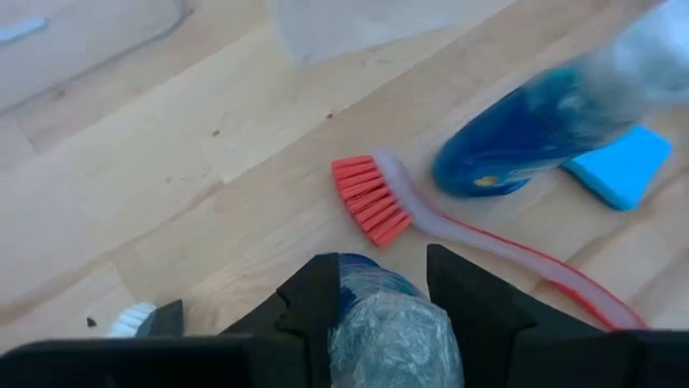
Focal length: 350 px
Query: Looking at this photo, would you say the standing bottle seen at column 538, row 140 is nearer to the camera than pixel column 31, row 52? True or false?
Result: True.
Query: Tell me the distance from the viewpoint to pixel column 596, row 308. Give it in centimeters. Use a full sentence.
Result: Measured from the camera, pixel column 596, row 308 is 24.6 centimeters away.
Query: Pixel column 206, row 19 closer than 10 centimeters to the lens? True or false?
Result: False.
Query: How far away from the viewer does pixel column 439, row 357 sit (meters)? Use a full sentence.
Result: From the viewpoint of this photo, pixel column 439, row 357 is 0.074 meters away.
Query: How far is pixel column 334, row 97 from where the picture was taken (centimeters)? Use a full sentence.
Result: Pixel column 334, row 97 lies at roughly 26.5 centimeters from the camera.
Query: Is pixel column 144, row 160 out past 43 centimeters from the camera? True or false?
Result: False.
